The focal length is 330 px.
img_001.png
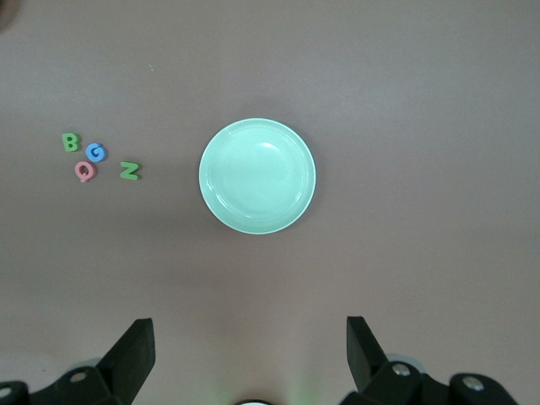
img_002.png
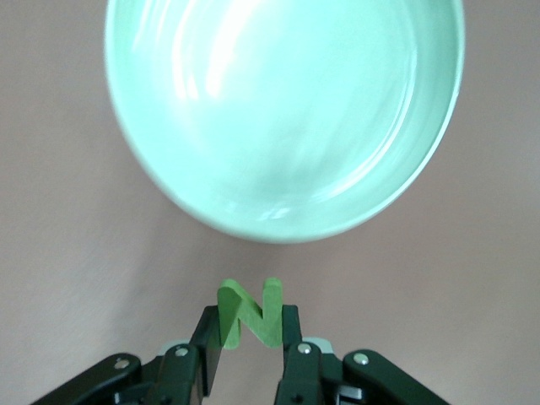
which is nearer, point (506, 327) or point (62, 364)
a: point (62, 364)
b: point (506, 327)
a: point (62, 364)

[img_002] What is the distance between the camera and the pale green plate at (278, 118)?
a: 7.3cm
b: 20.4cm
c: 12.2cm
b: 20.4cm

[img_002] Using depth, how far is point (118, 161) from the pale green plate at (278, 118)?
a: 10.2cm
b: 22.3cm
a: 10.2cm

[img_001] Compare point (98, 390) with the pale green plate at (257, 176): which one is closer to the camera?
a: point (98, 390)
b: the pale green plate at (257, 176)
a: point (98, 390)

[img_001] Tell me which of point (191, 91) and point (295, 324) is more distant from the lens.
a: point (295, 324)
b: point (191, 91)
a: point (295, 324)

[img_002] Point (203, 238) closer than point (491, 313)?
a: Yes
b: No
a: Yes

